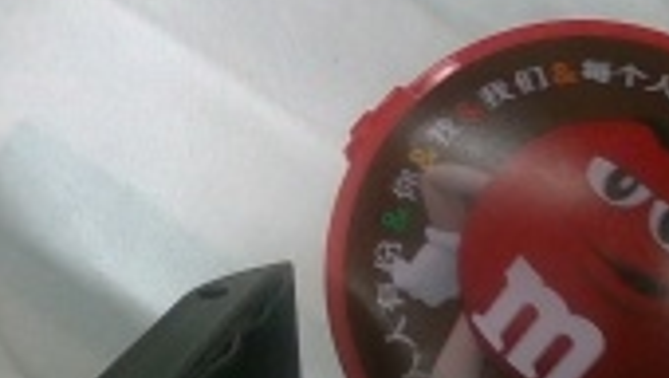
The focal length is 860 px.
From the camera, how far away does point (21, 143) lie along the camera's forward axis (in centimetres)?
19.4

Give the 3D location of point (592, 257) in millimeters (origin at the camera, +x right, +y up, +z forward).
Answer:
(26, -7, 84)

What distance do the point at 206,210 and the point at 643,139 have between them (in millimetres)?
115

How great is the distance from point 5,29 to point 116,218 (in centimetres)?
4.8

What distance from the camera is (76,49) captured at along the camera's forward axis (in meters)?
0.198

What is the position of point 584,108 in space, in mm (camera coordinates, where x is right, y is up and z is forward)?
(26, 8, 87)

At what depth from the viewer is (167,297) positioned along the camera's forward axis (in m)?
0.181

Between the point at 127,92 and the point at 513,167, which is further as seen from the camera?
the point at 127,92

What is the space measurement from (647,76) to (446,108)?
0.021m

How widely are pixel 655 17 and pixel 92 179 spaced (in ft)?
0.405

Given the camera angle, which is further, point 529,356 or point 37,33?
point 37,33

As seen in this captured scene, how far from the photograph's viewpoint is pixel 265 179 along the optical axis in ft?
0.608

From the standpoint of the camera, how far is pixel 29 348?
0.597 ft

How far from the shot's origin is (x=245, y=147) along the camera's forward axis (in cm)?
18.8

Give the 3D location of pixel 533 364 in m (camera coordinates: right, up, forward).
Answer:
(0.020, -0.018, 0.083)

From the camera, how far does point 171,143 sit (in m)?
0.190

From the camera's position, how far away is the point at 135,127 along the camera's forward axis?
0.630ft

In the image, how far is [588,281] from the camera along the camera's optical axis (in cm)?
8.4

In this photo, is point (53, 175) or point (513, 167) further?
point (53, 175)

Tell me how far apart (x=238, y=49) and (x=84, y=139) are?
37 millimetres
